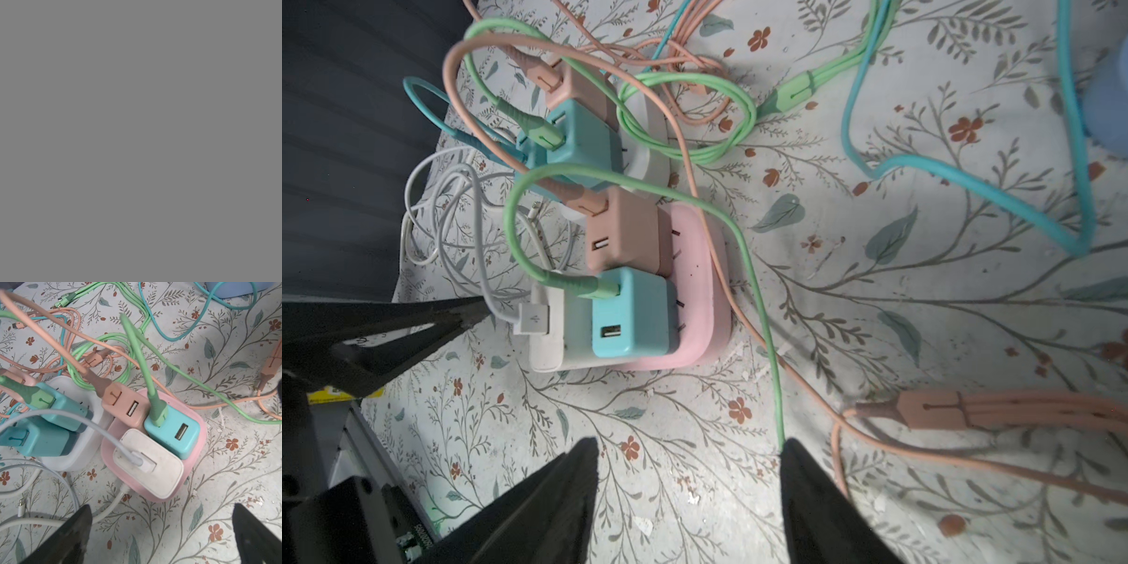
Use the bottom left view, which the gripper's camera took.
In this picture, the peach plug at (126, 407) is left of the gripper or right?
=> left
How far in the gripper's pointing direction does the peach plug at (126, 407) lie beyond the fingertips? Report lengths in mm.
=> 58 mm
